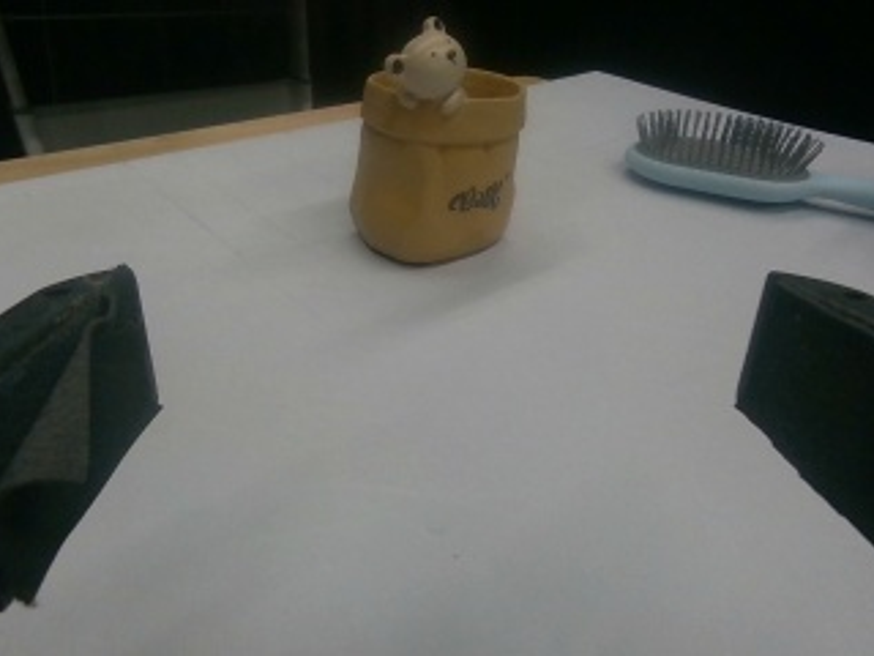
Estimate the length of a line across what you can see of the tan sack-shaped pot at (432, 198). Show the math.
True span ≈ 7.3 cm
Edges: (359, 155), (510, 174)
Apparent span = √((510 − 359)² + (174 − 155)²) = 152 px
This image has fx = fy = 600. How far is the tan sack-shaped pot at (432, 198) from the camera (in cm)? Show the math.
Depth = focal length × true span / apparent span = 600 × 7.3 / 152 = 28.8 cm
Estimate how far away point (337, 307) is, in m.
0.259
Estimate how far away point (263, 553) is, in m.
0.160
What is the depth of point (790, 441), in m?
0.087
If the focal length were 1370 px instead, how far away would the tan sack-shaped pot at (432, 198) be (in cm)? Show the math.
Depth = focal length × true span / apparent span = 1370 × 7.3 / 152 = 65.8 cm
